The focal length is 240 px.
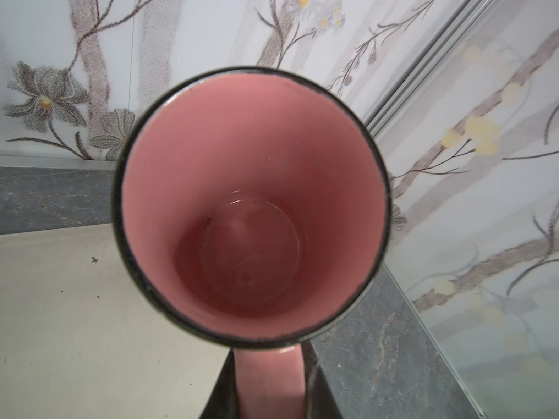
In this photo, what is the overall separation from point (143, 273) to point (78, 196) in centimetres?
38.1

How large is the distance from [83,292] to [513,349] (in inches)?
30.69

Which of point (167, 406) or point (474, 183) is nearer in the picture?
point (167, 406)

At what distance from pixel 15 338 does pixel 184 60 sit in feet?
1.25

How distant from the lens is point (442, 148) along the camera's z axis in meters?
0.58

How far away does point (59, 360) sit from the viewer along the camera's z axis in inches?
9.26

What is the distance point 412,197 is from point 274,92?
65.3 centimetres

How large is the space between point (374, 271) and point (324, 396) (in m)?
0.04

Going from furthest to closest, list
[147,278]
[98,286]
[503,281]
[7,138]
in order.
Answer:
[503,281] → [7,138] → [98,286] → [147,278]

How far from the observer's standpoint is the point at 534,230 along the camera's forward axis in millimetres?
474

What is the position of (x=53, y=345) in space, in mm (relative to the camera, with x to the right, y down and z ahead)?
(-234, 131, 239)

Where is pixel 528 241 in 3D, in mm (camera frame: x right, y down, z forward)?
(490, 60, 482)

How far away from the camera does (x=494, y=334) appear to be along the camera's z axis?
1.741 ft

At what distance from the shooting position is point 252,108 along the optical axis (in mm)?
95

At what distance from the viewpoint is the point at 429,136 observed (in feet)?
1.97

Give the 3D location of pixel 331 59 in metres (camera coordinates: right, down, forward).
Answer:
(0.106, -0.287, 0.488)

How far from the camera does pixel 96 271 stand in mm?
294

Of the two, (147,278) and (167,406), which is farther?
(167,406)

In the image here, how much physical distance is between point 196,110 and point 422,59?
691 millimetres

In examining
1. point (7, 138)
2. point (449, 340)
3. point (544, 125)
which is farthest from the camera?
point (449, 340)

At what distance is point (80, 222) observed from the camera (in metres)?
0.32

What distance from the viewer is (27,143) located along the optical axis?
1.130ft

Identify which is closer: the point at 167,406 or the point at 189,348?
the point at 167,406
